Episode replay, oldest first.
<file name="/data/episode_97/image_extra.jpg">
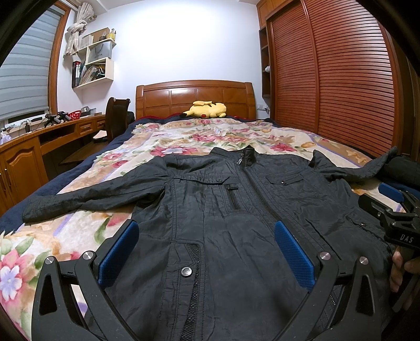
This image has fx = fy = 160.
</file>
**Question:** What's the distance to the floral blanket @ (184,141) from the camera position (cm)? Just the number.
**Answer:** 78.7

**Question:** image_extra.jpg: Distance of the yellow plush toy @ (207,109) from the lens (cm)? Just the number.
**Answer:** 150.7

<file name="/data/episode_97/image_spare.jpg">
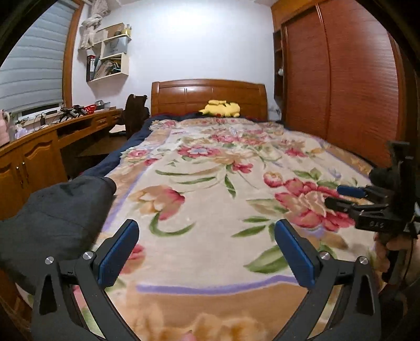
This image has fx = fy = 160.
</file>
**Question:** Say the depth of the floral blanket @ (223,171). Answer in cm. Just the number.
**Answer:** 52.5

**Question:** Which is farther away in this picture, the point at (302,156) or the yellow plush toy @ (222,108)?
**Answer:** yellow plush toy @ (222,108)

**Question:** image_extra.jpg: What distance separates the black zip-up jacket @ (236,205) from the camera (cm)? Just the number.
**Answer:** 27.0

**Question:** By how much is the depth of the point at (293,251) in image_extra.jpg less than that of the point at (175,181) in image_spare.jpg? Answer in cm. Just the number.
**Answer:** 37.3

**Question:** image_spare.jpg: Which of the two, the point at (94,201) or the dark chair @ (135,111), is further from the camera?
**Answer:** dark chair @ (135,111)

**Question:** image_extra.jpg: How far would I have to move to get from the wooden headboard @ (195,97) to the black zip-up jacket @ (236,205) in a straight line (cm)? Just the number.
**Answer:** 164.3

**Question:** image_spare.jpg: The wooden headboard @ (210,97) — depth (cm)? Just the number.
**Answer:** 168.3

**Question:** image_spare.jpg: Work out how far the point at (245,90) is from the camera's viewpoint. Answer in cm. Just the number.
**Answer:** 173.6

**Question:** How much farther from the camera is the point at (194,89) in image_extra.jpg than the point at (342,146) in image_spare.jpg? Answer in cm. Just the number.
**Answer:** 76.1

